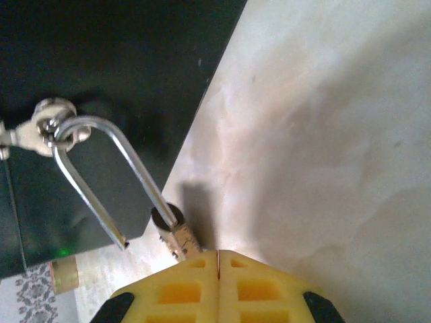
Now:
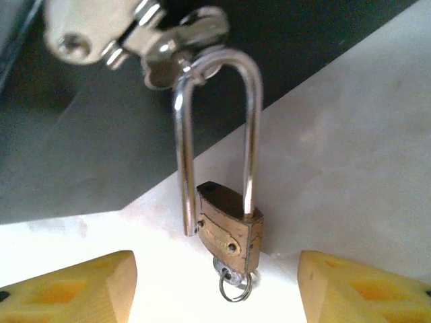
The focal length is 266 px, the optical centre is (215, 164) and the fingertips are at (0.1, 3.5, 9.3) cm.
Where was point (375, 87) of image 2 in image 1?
[243, 87]
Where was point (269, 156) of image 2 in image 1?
[199, 170]
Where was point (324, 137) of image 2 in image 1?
[225, 143]
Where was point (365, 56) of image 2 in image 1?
[230, 62]
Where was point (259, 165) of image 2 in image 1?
[195, 180]
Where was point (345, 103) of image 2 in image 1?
[230, 108]
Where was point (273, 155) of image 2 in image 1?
[201, 169]
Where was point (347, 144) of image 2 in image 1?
[239, 144]
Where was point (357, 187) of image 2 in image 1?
[253, 180]
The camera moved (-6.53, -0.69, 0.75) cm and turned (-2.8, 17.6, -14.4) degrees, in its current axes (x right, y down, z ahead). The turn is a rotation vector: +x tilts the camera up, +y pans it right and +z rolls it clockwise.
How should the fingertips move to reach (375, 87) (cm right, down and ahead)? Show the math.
Same point in image 1: (243, 87)
Lens distortion: small
Corrected for the turn = (243, 87) rotated by (2.8, -17.6, 14.4) degrees = (182, 72)
Shift in x = 182 - 375 = -193 px
Pixels from centre = 182 - 215 = -33 px
Depth = (focal length × move right - pixels from centre × move ahead) / shift = (266 × (-6.53) - (-33) × 0.75) / (-193) = (-1736.98 - (-24.75)) / (-193) = -1712.23 / (-193) = 8.9 cm
Right of the camera = (x - centre x) × depth / focal length = (375 - 215) × 8.9 / 266 = 5.4 cm
Down from the camera = (y - centre y) × depth / focal length = (87 - 164) × 8.9 / 266 = -2.6 cm
Offset = (right, down, depth) - fingertips = (5.4, -2.6, 8.9) - (0.1, 3.5, 9.3) = (5.3, -6.1, -0.4) cm
If I closed now, would that point be between the fingertips? no
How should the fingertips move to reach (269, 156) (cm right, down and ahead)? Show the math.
Same point in image 1: (199, 170)
Lens distortion: small
Corrected for the turn = (199, 170) rotated by (2.8, -17.6, 14.4) degrees = (114, 142)
Shift in x = 114 - 269 = -155 px
Pixels from centre = 114 - 215 = -101 px
Depth = (focal length × move right - pixels from centre × move ahead) / shift = (266 × (-6.53) - (-101) × 0.75) / (-155) = (-1736.98 - (-75.75)) / (-155) = -1661.23 / (-155) = 10.7 cm
Right of the camera = (x - centre x) × depth / focal length = (269 - 215) × 10.7 / 266 = 2.2 cm
Down from the camera = (y - centre y) × depth / focal length = (156 - 164) × 10.7 / 266 = -0.3 cm
Offset = (right, down, depth) - fingertips = (2.2, -0.3, 10.7) - (0.1, 3.5, 9.3) = (2.1, -3.8, 1.4) cm
If I closed now, would that point be between the fingertips? no
